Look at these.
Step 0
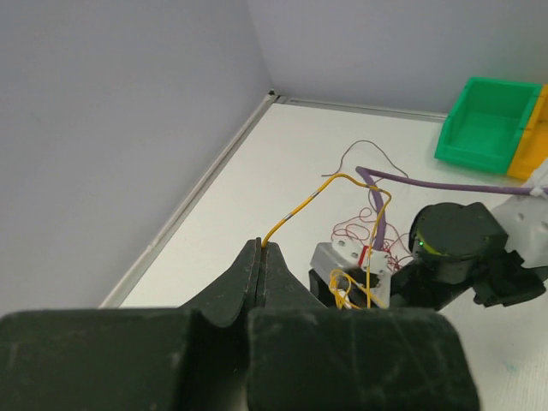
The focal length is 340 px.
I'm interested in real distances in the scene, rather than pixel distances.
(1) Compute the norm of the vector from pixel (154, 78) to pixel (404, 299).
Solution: approx 22.6 inches
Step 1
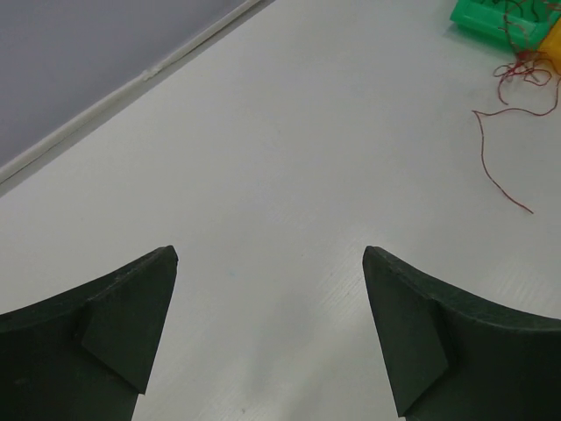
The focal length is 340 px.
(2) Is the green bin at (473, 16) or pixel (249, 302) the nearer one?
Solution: Pixel (249, 302) is nearer the lens.
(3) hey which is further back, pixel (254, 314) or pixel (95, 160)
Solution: Pixel (95, 160) lies farther out.
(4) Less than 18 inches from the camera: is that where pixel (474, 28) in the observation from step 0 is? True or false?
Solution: False
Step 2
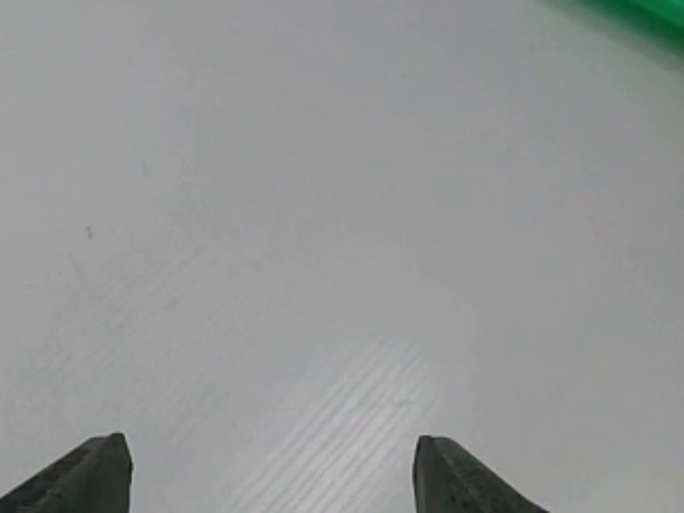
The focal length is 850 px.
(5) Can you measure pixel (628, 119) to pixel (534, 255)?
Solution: I'd say 4.5 inches.
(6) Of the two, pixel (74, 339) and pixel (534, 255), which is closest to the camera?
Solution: Closer: pixel (74, 339)
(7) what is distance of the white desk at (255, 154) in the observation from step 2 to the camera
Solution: Roughly 16.3 inches.
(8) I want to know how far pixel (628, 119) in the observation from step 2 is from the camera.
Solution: Maybe 18.5 inches.
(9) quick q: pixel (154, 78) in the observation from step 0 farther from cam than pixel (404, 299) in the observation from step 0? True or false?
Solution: True
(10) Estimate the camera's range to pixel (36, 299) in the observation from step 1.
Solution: 13.9 inches or so.
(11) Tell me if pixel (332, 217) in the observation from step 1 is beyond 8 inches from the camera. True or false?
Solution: True
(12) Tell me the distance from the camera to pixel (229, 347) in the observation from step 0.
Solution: It's 1.9 inches away.
